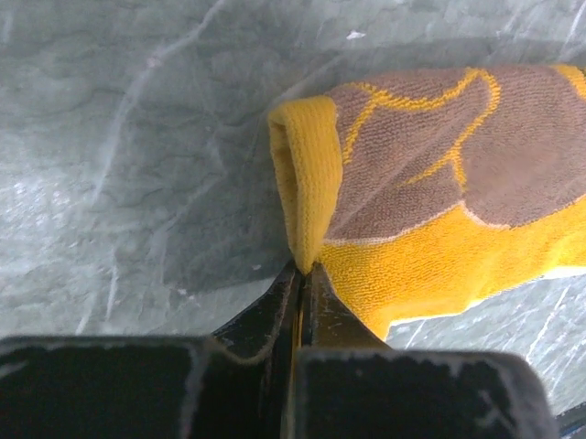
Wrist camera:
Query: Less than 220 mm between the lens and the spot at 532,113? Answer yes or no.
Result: yes
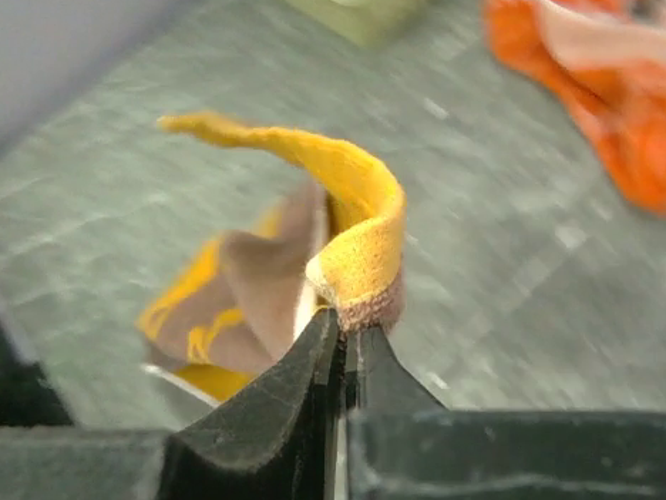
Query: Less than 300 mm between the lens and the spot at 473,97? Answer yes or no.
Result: no
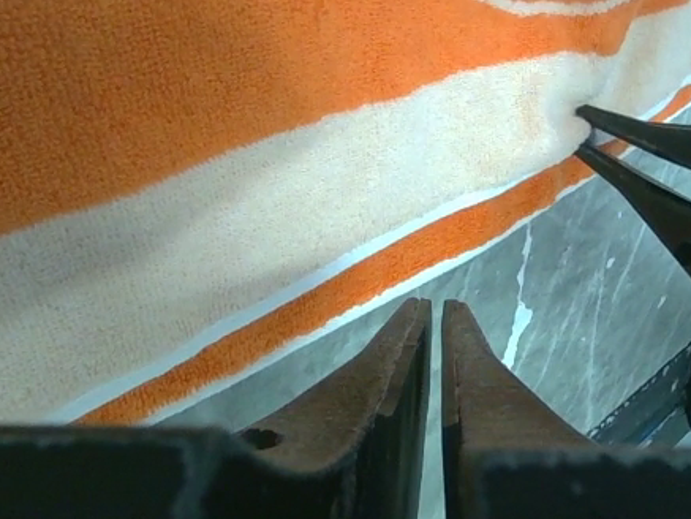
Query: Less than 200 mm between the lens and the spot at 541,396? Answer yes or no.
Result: no
